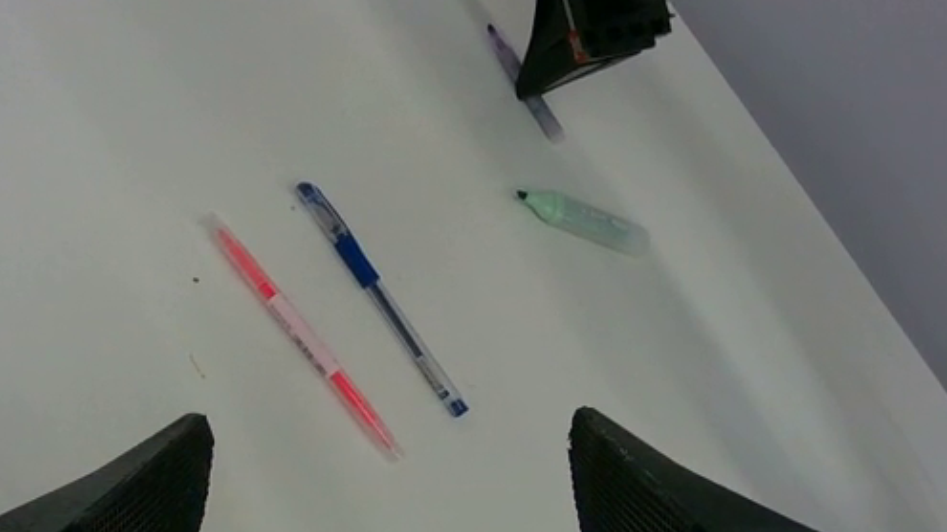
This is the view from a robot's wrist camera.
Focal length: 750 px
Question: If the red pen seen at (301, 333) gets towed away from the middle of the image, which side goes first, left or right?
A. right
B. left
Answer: B

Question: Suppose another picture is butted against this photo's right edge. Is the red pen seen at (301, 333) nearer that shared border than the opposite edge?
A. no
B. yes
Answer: A

